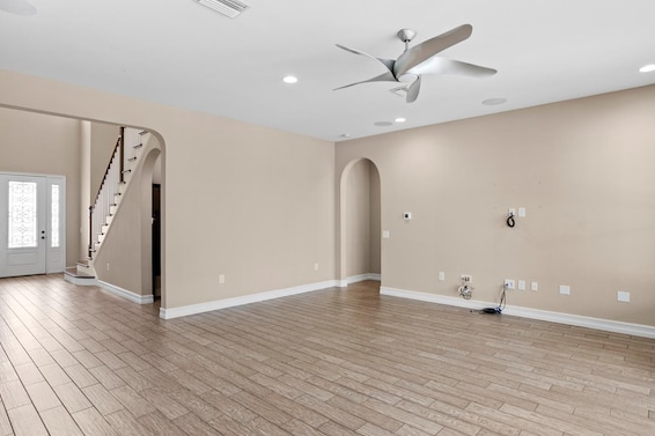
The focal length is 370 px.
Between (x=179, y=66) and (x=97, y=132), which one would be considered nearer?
(x=179, y=66)

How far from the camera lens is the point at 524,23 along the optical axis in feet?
9.30

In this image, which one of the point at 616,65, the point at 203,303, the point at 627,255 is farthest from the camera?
the point at 203,303

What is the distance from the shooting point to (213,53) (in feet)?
10.9

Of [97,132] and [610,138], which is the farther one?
[97,132]

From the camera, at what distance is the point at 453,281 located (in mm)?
5779

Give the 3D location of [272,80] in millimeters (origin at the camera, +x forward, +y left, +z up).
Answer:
(3998, 601, 1505)

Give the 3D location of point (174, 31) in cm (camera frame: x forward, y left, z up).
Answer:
(292, 122, 149)

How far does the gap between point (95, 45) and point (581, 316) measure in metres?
6.08

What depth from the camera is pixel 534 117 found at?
500 cm

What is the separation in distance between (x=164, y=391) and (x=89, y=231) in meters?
7.33

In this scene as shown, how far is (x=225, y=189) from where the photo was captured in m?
5.62

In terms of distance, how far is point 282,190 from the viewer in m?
6.46

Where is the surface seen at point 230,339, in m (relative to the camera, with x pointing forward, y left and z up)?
(4.15, 1.09, -1.38)

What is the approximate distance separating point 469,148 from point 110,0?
190 inches

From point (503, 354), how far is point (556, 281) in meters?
1.76

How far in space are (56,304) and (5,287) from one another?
97.7 inches

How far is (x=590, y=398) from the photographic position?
280cm

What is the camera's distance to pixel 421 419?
8.24 feet

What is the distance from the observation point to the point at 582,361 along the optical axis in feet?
11.5

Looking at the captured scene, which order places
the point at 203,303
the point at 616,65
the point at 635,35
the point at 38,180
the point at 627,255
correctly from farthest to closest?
the point at 38,180
the point at 203,303
the point at 627,255
the point at 616,65
the point at 635,35

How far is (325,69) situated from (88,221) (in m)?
8.44
